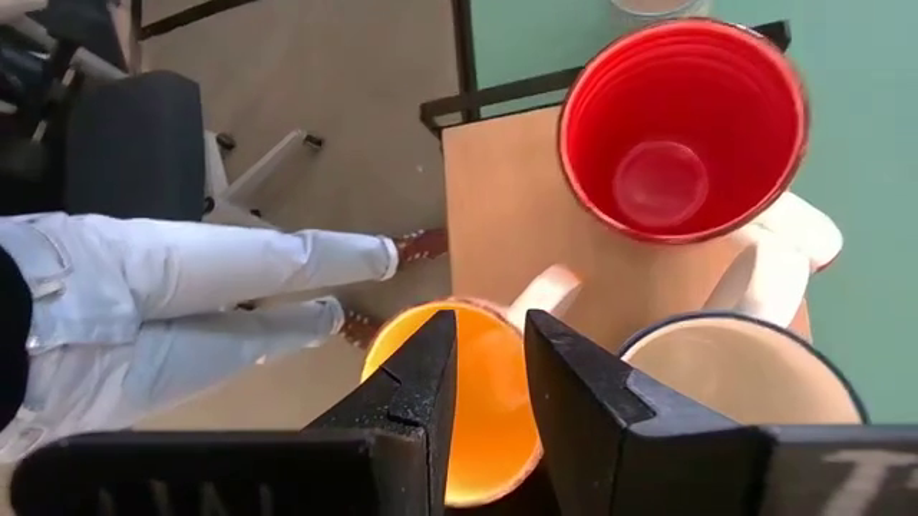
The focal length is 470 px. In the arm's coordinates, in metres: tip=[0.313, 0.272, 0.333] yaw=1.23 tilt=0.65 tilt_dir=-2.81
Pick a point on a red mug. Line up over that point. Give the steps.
Red mug: at (682, 129)
Where the gripper would land: (607, 326)
Error right in the picture ≈ 0.045 m
Error up in the picture ≈ 0.103 m
Picture right, in the arm's axes = (cos(yaw), sin(yaw)) = (cos(1.23), sin(1.23)) = (0.334, 0.942)
Picture up, in the arm's axes = (-sin(yaw), cos(yaw)) = (-0.942, 0.334)
Move = error right * picture right + error up * picture up = 0.045 * (0.334, 0.942) + 0.103 * (-0.942, 0.334) = (-0.082, 0.077) m
New position = tip + move = (0.313, 0.272) + (-0.082, 0.077) = (0.231, 0.349) m
Distance to move = sqrt((-0.082)^2 + 0.077^2) = 0.112 m
Already lined up (within 0.02 m)? 0.112 >= 0.02, so no
